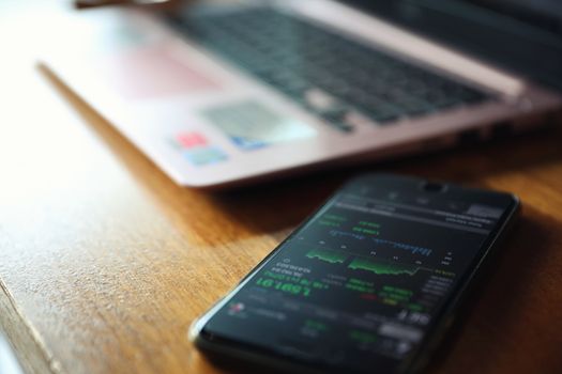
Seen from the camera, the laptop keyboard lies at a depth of 78.0 centimeters.
